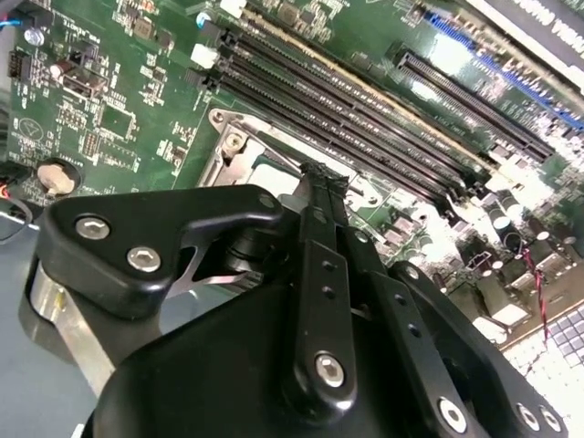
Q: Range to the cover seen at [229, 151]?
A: 18.7 cm
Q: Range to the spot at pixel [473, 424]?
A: 6.4 cm
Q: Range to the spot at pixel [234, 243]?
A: 10.7 cm
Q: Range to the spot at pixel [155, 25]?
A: 15.6 cm
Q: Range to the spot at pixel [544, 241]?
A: 20.4 cm
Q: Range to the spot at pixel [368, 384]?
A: 7.1 cm
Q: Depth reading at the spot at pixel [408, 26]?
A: 15.0 cm
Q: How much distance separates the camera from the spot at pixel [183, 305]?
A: 23.7 cm
